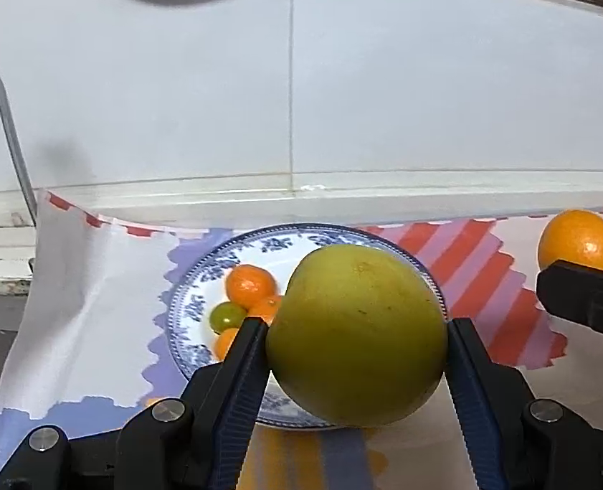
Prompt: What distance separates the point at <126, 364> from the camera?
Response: Around 12.1 inches.

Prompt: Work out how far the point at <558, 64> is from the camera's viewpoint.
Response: Close to 13.9 inches.

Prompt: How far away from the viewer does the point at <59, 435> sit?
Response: That's 2.8 inches.

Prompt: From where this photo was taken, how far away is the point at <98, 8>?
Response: It's 12.1 inches away.

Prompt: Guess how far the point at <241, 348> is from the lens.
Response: Roughly 4.1 inches from the viewpoint.

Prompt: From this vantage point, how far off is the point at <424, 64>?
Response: Maybe 14.0 inches.

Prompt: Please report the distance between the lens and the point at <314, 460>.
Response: Estimated at 9.7 inches.

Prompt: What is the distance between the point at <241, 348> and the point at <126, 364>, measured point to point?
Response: Somewhere around 9.7 inches.

